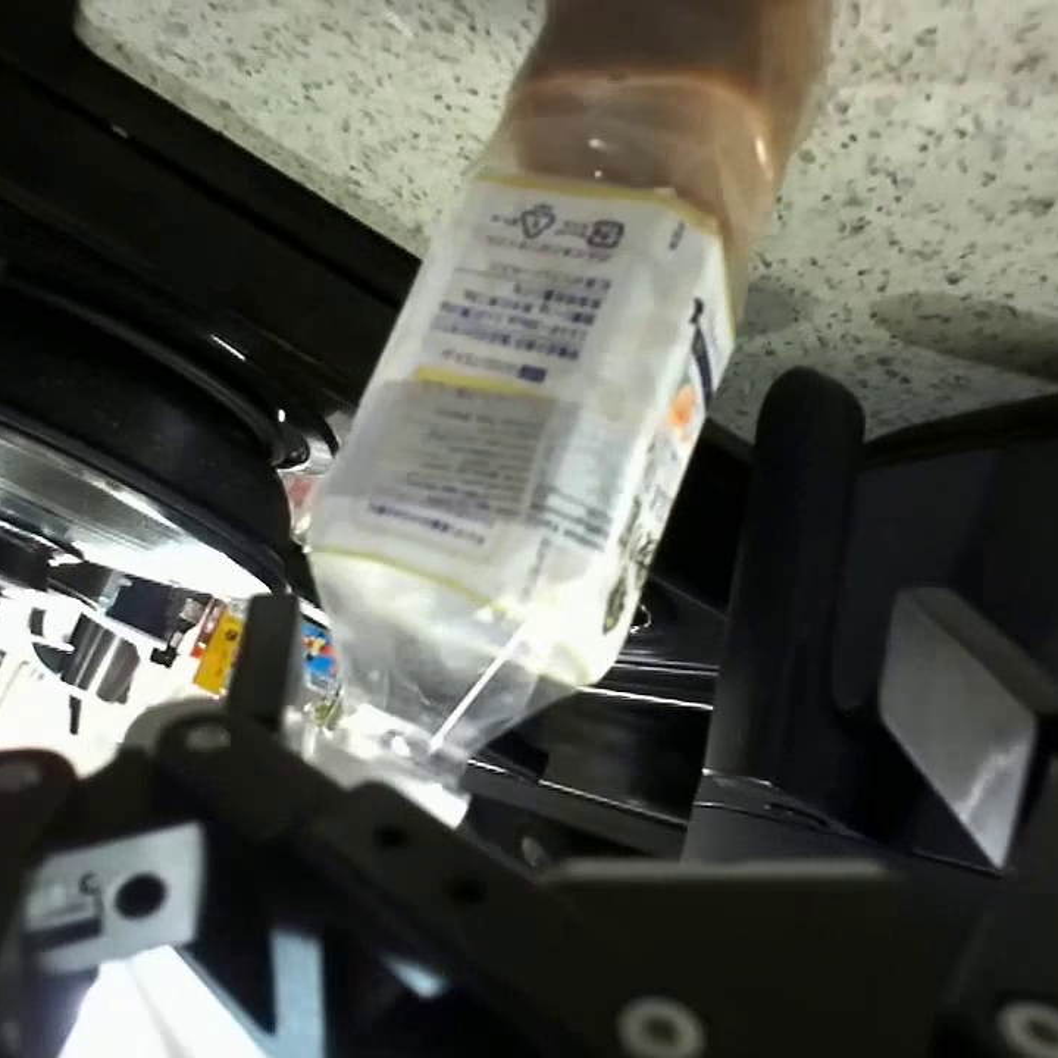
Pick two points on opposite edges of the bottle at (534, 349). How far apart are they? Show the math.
True size: about 6.2 cm
Opposite edges: (406, 302), (705, 413)
Apparent size = sqrt((705 - 406)^2 + (413 - 302)^2) = 319 px
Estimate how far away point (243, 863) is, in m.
0.101
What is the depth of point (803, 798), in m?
0.302
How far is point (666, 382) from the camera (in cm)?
19.9
